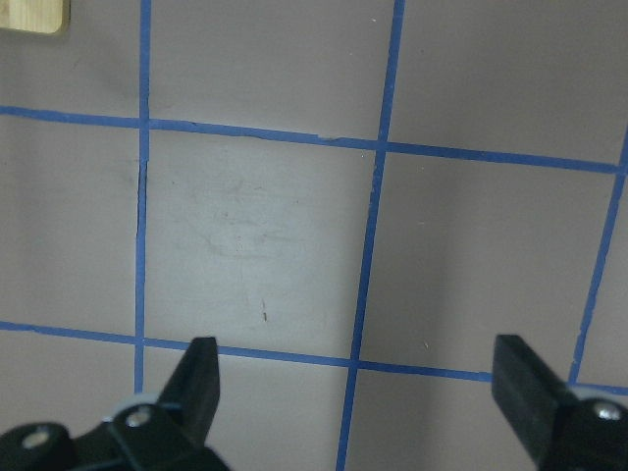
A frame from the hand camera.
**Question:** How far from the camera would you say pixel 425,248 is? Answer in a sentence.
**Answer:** Relative to the camera, pixel 425,248 sits at a depth of 47.0 cm.

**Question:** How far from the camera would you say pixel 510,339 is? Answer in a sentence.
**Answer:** Relative to the camera, pixel 510,339 sits at a depth of 12.8 cm.

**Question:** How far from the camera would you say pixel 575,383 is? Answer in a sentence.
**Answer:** Relative to the camera, pixel 575,383 sits at a depth of 48.5 cm.

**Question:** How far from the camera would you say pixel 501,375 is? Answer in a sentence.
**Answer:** Relative to the camera, pixel 501,375 sits at a depth of 12.8 cm.

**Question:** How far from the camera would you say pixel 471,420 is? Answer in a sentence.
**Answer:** Relative to the camera, pixel 471,420 sits at a depth of 49.4 cm.

